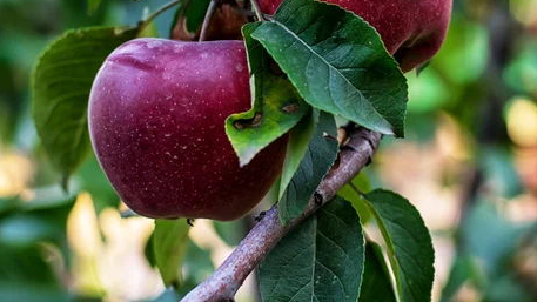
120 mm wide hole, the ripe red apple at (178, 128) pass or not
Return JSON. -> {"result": true}
